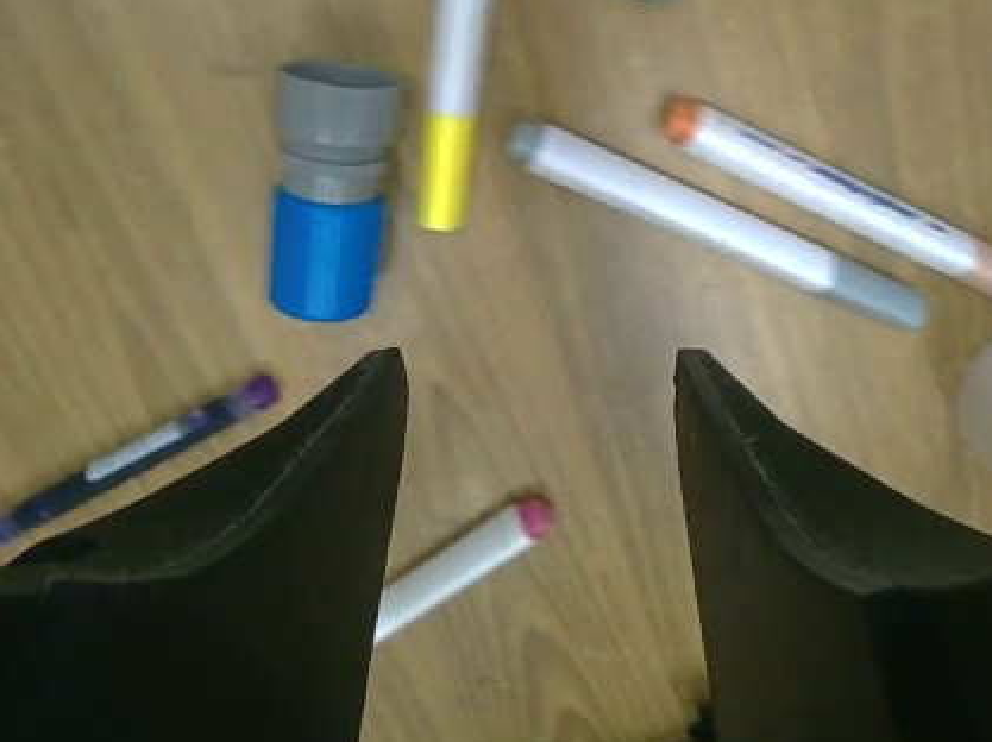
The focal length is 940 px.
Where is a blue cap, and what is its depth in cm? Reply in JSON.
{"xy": [327, 243], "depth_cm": 22.4}
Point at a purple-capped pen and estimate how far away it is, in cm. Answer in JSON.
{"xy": [260, 395], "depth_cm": 25.9}
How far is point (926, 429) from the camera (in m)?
0.280
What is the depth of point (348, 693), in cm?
10.9
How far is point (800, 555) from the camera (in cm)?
6.9
